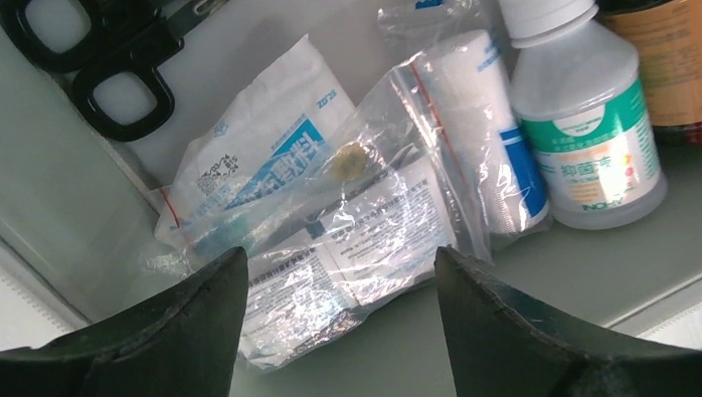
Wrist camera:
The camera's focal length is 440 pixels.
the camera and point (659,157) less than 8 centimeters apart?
No.
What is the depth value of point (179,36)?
It's about 15.8 centimeters away.
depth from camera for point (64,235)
It's roughly 12.3 centimeters from the lens.
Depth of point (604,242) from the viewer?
Maybe 17.8 centimeters.
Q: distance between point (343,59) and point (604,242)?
They're about 13.0 centimeters apart.
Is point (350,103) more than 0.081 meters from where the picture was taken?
Yes.
